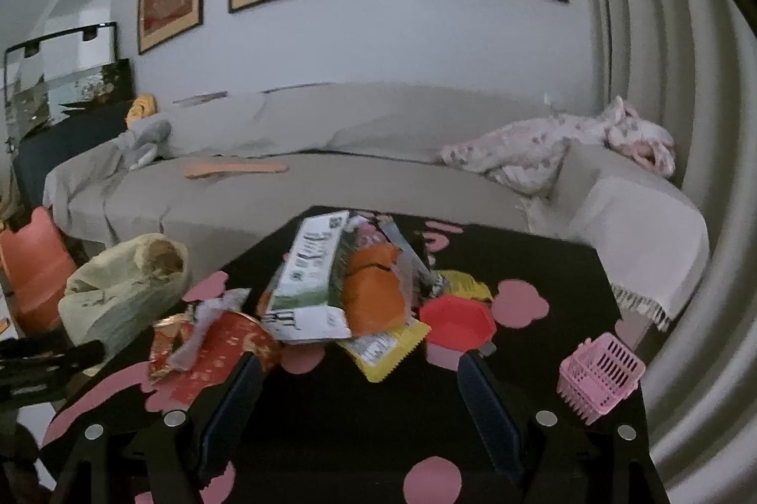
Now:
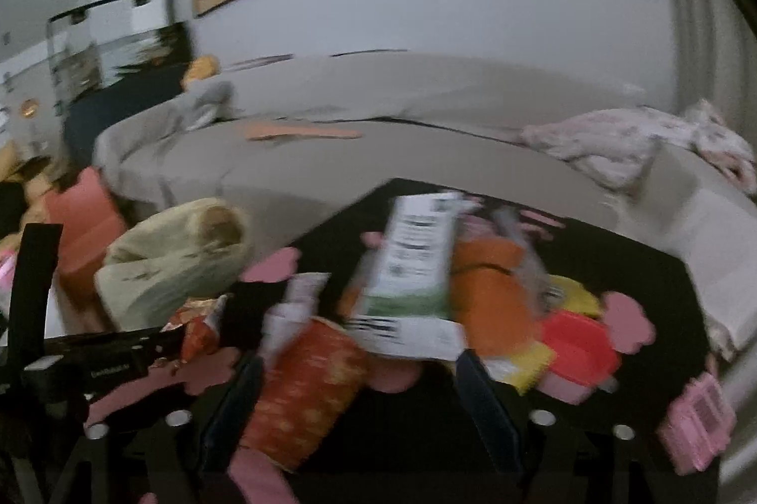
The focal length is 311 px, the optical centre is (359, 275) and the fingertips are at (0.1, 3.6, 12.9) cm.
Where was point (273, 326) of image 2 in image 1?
[199, 314]
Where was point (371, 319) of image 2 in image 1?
[277, 312]
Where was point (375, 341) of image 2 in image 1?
[282, 329]
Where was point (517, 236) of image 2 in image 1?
[400, 241]
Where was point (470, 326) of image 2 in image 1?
[355, 311]
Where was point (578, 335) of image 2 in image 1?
[458, 313]
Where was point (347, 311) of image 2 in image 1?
[262, 310]
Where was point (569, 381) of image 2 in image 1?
[447, 349]
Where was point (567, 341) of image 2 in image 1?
[446, 318]
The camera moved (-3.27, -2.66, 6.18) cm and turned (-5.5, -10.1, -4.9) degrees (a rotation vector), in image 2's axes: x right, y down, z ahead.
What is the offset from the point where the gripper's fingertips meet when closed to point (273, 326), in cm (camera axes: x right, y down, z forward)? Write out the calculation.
Same point in image 1: (199, 314)
Lens distortion: large, but it mostly cancels out here
With the camera's turn undone = (199, 314) rotated by (5.5, 10.1, 4.9) degrees = (263, 272)
Shift in y = 272 - 326 = -54 px
Pixels from centre = 272 - 275 = -3 px
Depth = (focal length × move down - pixels from centre × move ahead) / shift = (311 × (-2.66) - (-3) × 6.18) / (-54) = (-827.26 - (-18.54)) / (-54) = -808.72 / (-54) = 15.0 cm
Right of the camera ≈ -4.3 cm
Down from the camera ≈ 2.5 cm
From the fingertips = (right, down, depth) - fingertips = (-4.3, 2.5, 15.0) - (0.1, 3.6, 12.9) = (-4.4, -1.1, 2.1) cm
Between the fingers? no
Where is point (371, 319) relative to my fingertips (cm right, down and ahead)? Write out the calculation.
Same point in image 1: (277, 312)
Lens distortion: small
With the camera's turn undone = (277, 312) rotated by (5.5, 10.1, 4.9) degrees = (332, 277)
Shift in y = 277 - 319 = -42 px
Pixels from centre = 277 - 275 = 2 px
Depth = (focal length × move down - pixels from centre × move ahead) / shift = (311 × (-2.66) - 2 × 6.18) / (-42) = (-827.26 - 12.36) / (-42) = -839.62 / (-42) = 20.0 cm
Right of the camera = (x - centre x) × depth / focal length = (371 - 359) × 20.0 / 311 = 0.8 cm
Down from the camera = (y - centre y) × depth / focal length = (319 - 275) × 20.0 / 311 = 2.8 cm
From the fingertips = (right, down, depth) - fingertips = (0.8, 2.8, 20.0) - (0.1, 3.6, 12.9) = (0.7, -0.8, 7.1) cm
Between the fingers? no
